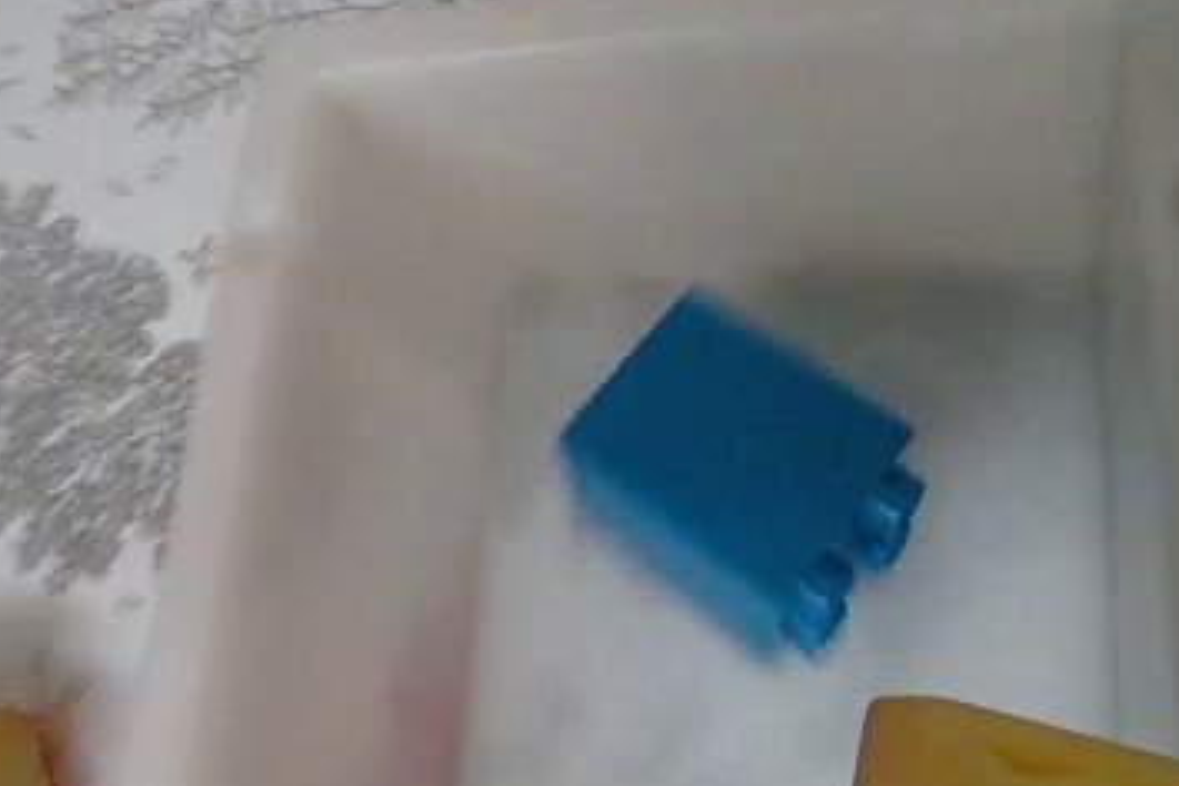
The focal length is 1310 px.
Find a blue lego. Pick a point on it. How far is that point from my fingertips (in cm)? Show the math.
Where the fingertips would meet: pixel (452, 770), depth ≈ 9.3 cm
Blue lego: pixel (737, 467), depth ≈ 18.2 cm
Ahead = object depth - fingertip depth = 18.2 - 9.3 = 8.9 cm
Right of the fingertips ≈ 4.1 cm
Down from the fingertips ≈ -0.9 cm
Distance = √(ahead² + right² + down²) = √(8.9² + 4.1² + (-0.9)²) = 9.8 cm
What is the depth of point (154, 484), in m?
0.26
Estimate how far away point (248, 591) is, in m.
0.16
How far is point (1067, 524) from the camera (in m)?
0.19
